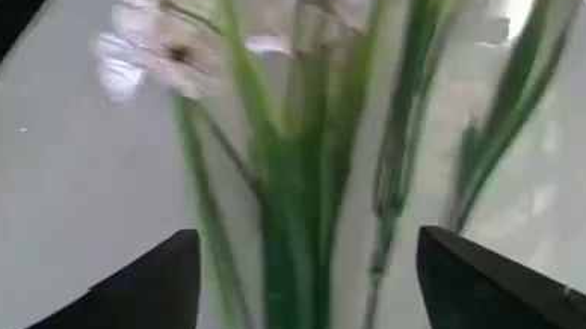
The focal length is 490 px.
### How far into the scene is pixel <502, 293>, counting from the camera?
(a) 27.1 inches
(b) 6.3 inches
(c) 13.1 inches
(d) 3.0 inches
(d)

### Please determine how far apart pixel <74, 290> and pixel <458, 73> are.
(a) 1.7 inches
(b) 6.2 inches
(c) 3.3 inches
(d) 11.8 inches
(b)

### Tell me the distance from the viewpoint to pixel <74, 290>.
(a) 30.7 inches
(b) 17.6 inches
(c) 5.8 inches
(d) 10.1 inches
(c)

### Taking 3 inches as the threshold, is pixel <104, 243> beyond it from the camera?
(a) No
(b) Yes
(b)

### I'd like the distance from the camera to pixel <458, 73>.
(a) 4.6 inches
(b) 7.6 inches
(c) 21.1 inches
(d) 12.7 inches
(b)

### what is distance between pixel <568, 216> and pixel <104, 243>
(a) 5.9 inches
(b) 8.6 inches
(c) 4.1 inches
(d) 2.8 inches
(a)

